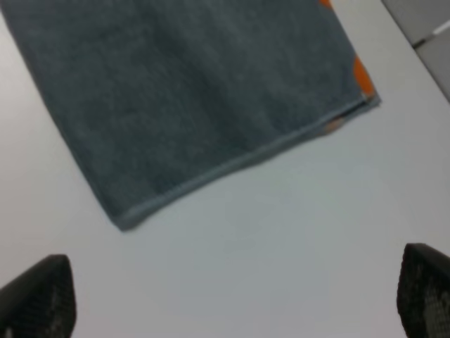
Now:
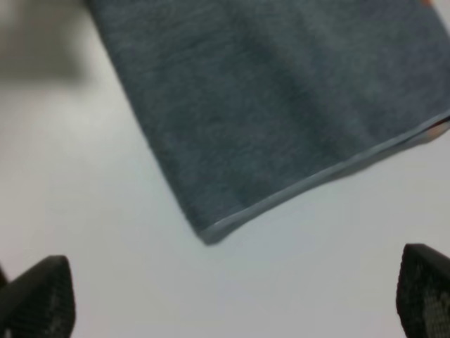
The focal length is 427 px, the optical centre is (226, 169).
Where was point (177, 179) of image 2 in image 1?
[90, 168]
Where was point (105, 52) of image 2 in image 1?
[12, 40]
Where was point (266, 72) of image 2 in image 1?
[179, 66]
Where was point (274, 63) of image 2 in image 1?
[186, 58]
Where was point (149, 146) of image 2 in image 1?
[60, 136]
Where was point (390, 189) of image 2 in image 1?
[293, 177]
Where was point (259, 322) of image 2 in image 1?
[173, 303]
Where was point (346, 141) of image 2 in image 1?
[253, 133]
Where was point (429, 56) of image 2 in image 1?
[326, 57]
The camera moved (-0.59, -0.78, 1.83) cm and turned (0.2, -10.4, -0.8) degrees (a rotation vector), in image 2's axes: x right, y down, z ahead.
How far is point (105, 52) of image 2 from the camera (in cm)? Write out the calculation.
In image 1: (12, 40)
Lens distortion: small
Corrected for the turn = (12, 40) rotated by (-0.2, 10.4, 0.8) degrees = (104, 48)
Disparity in y = 48 − 52 = -4 px, too small to triangulate
Depth ≈ 35.3 cm
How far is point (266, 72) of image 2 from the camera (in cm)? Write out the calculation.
In image 1: (179, 66)
Lens distortion: small
Corrected for the turn = (179, 66) rotated by (-0.2, 10.4, 0.8) degrees = (258, 68)
Disparity in x = 258 − 266 = -8 px, too small to triangulate
Depth ≈ 38.0 cm
